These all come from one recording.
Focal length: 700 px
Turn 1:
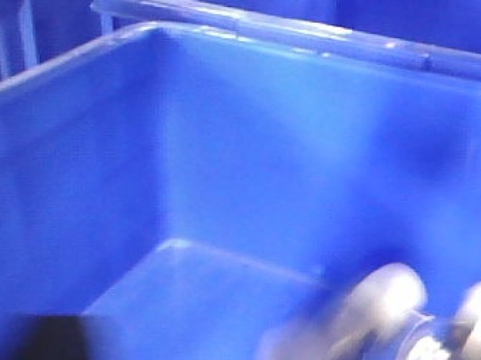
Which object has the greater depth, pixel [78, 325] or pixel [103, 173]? Pixel [103, 173].
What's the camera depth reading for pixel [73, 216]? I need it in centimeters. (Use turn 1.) Approx. 41.9 cm.
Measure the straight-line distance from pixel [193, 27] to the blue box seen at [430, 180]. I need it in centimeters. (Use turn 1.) Approx. 17.5 cm.
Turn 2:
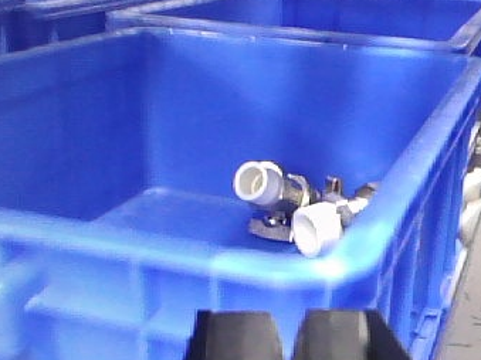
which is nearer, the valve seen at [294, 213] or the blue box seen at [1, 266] The blue box.
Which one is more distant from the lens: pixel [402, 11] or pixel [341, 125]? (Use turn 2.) Pixel [402, 11].
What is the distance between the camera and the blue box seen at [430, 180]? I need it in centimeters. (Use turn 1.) Approx. 40.9 cm.
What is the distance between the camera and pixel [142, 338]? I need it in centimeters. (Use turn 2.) Approx. 23.9 cm.
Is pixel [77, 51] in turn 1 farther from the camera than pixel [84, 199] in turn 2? No.
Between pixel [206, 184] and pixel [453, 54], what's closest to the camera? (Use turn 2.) Pixel [453, 54].
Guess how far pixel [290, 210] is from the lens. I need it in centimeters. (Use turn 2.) Approx. 59.5 cm.
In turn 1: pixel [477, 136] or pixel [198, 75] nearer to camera Pixel [477, 136].
